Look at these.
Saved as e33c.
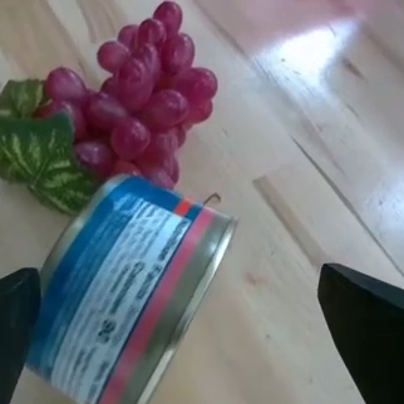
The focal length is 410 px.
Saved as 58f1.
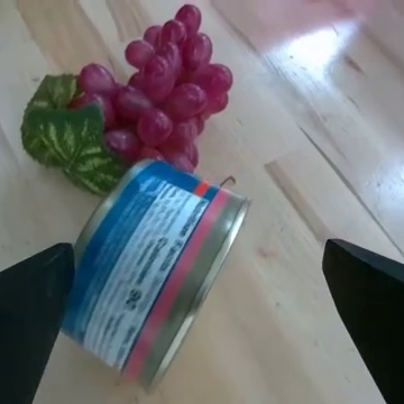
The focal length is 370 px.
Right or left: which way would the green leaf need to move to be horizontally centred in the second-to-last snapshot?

right

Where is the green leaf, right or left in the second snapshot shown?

left

